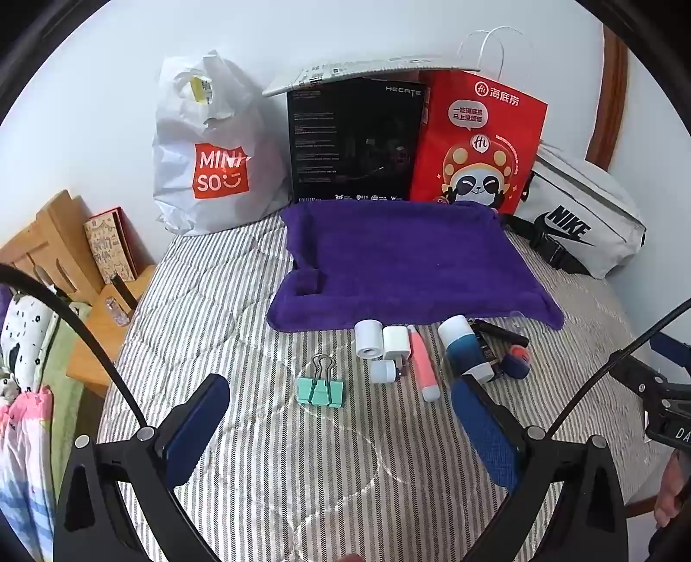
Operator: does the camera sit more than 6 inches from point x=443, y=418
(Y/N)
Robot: Y
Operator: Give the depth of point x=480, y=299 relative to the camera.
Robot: Its depth is about 27.7 centimeters.
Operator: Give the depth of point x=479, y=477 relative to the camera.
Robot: Its depth is about 18.2 centimeters.
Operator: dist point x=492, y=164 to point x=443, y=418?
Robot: Somewhere around 41.2 centimeters.
